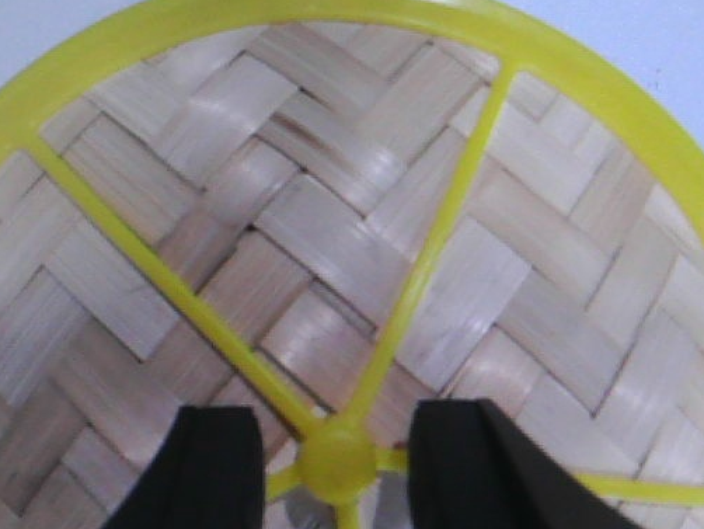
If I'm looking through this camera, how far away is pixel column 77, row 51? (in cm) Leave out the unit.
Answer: 15
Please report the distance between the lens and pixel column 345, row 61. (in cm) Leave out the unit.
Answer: 15
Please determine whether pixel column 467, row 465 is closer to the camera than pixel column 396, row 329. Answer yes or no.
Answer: yes
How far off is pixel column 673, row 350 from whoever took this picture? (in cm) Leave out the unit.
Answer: 15
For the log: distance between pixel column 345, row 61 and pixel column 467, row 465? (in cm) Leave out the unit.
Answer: 9
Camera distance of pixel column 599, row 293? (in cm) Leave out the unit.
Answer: 15
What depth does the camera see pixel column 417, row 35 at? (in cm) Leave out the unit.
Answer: 16
